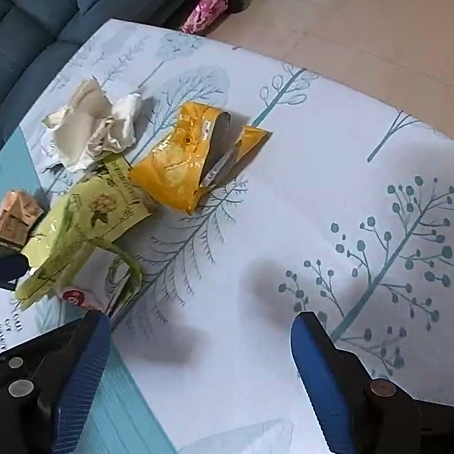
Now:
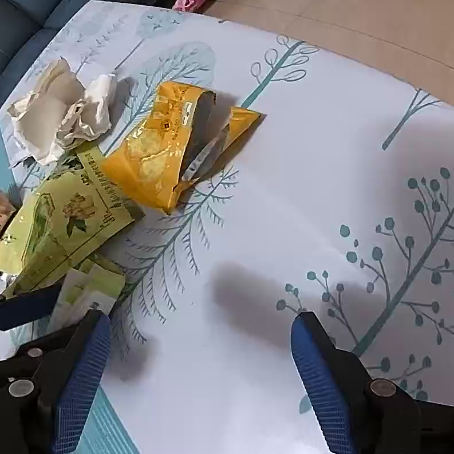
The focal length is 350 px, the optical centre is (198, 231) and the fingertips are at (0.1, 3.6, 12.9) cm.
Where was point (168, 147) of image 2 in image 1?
[188, 158]
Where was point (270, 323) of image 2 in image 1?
[273, 304]
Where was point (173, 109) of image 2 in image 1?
[193, 126]
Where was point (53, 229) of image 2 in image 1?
[79, 222]
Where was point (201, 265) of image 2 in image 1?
[217, 257]
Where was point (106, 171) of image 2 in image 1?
[130, 176]
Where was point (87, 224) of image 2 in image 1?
[109, 217]
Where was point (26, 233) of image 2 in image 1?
[55, 229]
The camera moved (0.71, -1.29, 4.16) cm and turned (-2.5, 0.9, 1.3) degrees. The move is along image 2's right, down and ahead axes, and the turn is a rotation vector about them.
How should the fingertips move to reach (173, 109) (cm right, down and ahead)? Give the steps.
In image 1: (193, 126)
Lens distortion: too large to triangulate
Estimated depth ≈ 23.0 cm
Right of the camera ≈ -1.8 cm
Down from the camera ≈ -8.5 cm
From the fingertips = (right, down, depth) − fingertips = (-1.8, -8.5, 23.0) − (0.1, 3.6, 12.9) = (-1.9, -12.1, 10.1) cm
Between the fingers? no
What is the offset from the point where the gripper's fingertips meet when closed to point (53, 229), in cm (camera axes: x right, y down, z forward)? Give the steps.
In image 1: (79, 222)
Lens distortion: too large to triangulate
Estimated depth ≈ 24.5 cm
Right of the camera ≈ -10.8 cm
Down from the camera ≈ -0.2 cm
From the fingertips = (right, down, depth) − fingertips = (-10.8, -0.2, 24.5) − (0.1, 3.6, 12.9) = (-10.9, -3.8, 11.6) cm
Between the fingers? no
